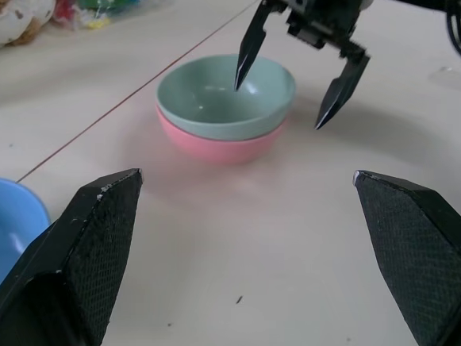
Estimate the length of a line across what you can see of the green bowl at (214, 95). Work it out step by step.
True size ≈ 12.6 cm
Opposite edges: (157, 90), (291, 103)
Size in pixels = √((291 - 157)² + (103 - 90)²) = 135 px
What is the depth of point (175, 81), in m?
0.32
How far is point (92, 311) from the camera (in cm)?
6.5
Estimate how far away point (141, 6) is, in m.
0.51
